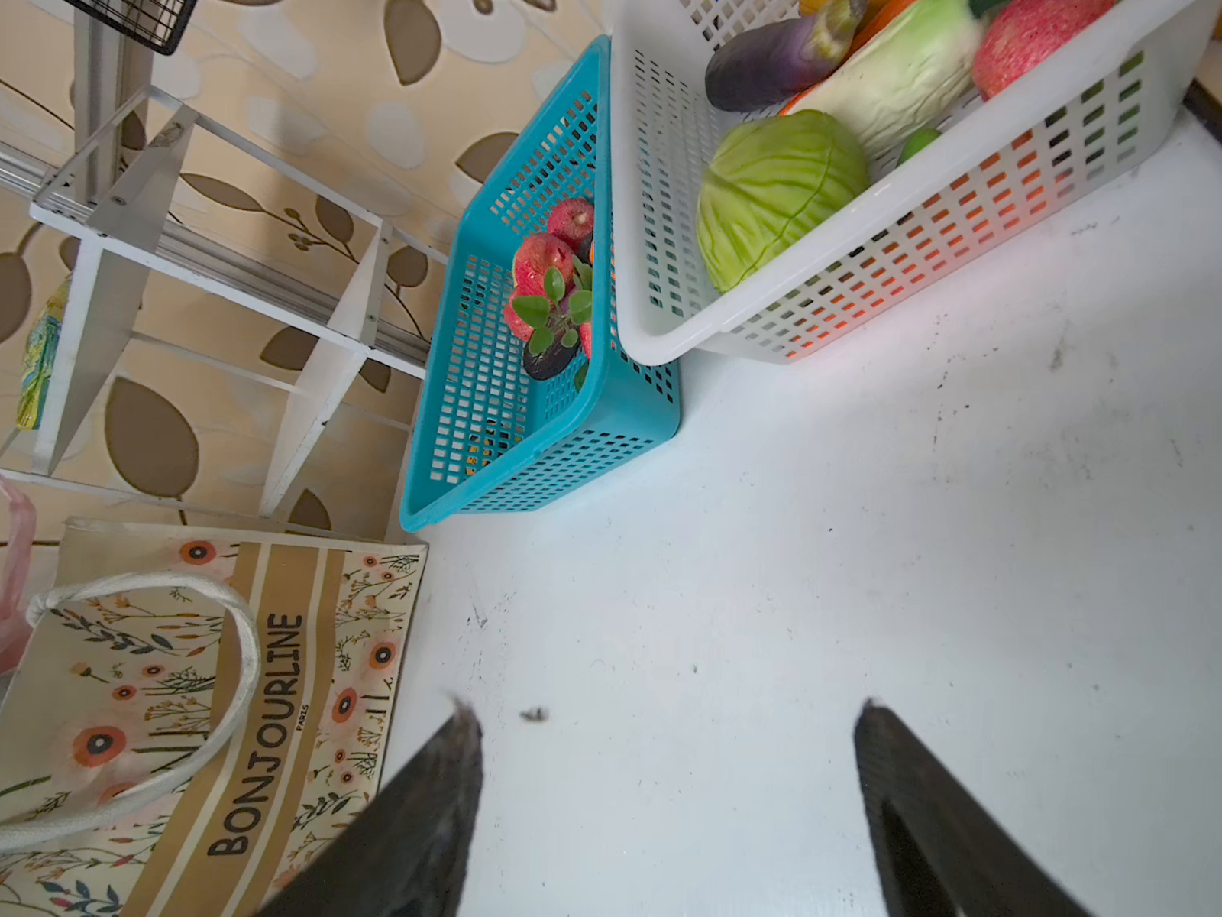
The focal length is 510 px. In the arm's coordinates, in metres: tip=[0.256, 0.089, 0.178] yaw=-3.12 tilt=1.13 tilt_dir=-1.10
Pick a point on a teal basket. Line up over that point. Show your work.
Teal basket: at (532, 441)
Where the gripper would land: (954, 736)
Gap right in the image ≈ -0.164 m
Gap up in the image ≈ 0.145 m
Image right, in the arm's axes = (cos(yaw), sin(yaw)) = (cos(-3.12), sin(-3.12)) = (-1.000, -0.022)
Image up, in the arm's axes = (-sin(yaw), cos(yaw)) = (0.022, -1.000)
Move = gap right × image right + gap up × image up = -0.164 × (-1.000, -0.022) + 0.145 × (0.022, -1.000) = (0.167, -0.141) m
New position = tip + move = (0.256, 0.089) + (0.167, -0.141) = (0.423, -0.052) m
Length of the move = √(0.167² + (-0.141)²) = 0.219 m
Lined up already (within 0.02 m)? 0.219 ≥ 0.02, so no
